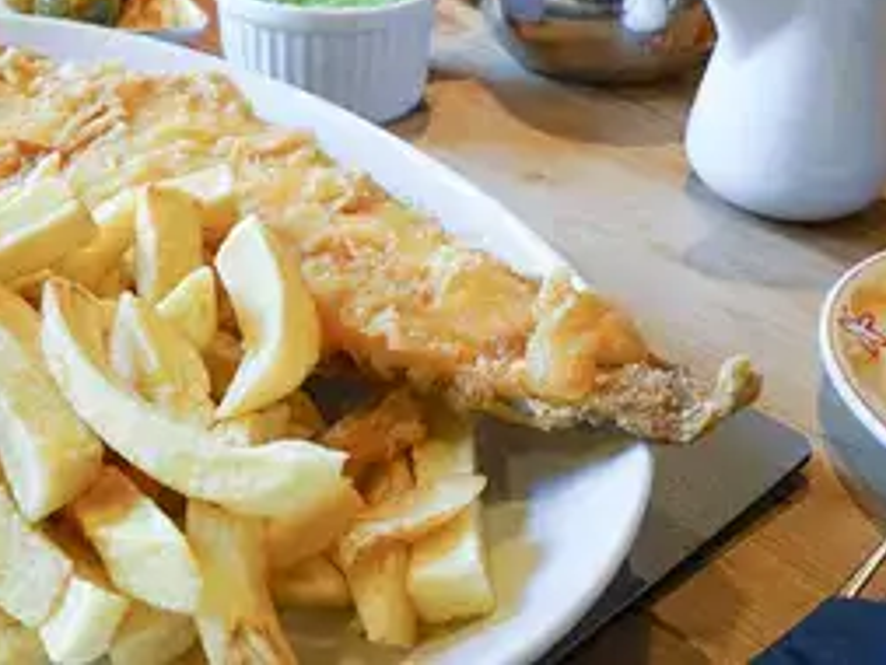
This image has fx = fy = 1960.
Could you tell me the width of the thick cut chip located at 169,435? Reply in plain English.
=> The thick cut chip located at 169,435: about 1.5 centimeters.
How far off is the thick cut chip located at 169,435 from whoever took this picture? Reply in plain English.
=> The thick cut chip located at 169,435 sits about 49.1 centimeters away.
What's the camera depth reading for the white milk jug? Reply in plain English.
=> About 65.4 centimeters from the camera.
